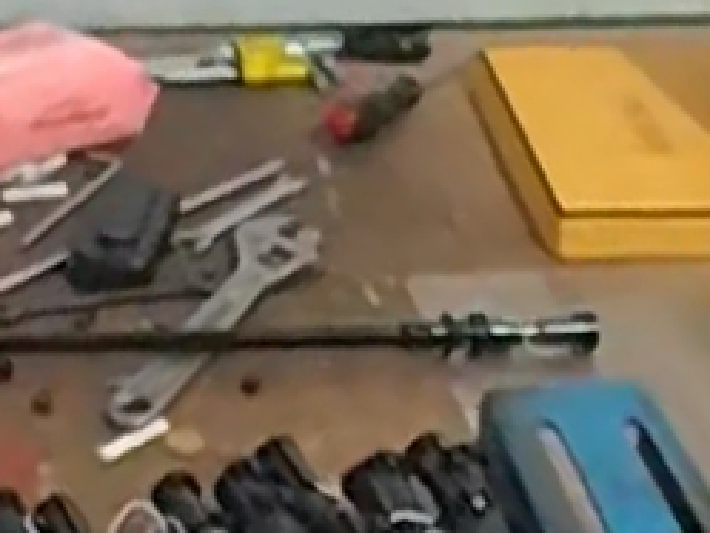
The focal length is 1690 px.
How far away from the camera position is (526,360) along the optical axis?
39.81 inches

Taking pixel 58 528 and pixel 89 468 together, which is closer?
pixel 58 528

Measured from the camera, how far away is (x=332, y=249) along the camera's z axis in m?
1.112

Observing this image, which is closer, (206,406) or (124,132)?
(206,406)

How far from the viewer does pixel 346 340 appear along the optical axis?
1008 millimetres

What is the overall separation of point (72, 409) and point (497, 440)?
0.274 meters

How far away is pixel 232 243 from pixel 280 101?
276mm

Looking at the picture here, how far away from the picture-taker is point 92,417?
930mm

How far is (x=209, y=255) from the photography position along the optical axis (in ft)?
3.631

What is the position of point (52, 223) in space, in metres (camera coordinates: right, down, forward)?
(-0.206, -0.029, 1.153)

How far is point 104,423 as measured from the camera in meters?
0.924

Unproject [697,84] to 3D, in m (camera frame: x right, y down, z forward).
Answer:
(0.274, -0.146, 1.349)

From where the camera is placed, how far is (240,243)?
111.5cm

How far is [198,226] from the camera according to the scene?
44.81 inches

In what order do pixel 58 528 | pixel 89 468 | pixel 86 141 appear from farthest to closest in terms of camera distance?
pixel 86 141, pixel 89 468, pixel 58 528

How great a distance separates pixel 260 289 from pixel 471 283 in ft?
0.470

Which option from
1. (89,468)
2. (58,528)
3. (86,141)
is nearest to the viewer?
(58,528)

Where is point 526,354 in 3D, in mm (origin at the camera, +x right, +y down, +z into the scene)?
(103, 53, 1016)

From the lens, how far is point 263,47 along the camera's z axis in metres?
1.429

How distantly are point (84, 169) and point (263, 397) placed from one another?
12.81 inches

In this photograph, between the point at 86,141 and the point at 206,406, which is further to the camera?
the point at 86,141

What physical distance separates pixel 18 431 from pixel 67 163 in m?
0.349

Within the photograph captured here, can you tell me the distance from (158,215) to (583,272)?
0.286 meters
